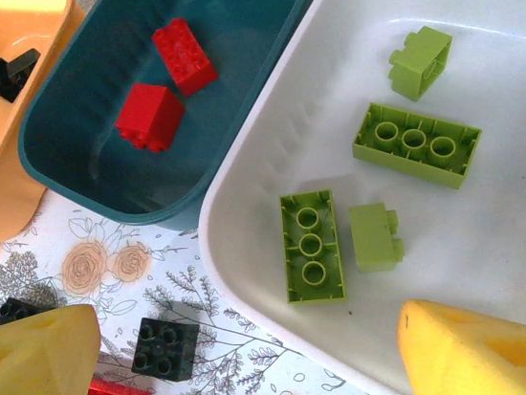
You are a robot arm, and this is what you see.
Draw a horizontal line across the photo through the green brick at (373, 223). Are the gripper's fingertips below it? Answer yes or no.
Yes.
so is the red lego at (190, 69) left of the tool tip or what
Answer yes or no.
Yes.
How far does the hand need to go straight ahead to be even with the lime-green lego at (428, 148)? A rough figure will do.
Roughly 13 centimeters.
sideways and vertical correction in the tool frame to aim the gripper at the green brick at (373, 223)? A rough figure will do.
7 centimeters right; 3 centimeters down.
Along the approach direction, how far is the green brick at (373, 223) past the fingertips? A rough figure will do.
Roughly 10 centimeters.
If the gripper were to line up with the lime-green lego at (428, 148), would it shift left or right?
Right.
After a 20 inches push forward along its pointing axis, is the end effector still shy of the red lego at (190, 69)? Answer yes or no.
No.
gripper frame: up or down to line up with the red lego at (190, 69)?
Up.
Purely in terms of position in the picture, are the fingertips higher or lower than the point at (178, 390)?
Higher.
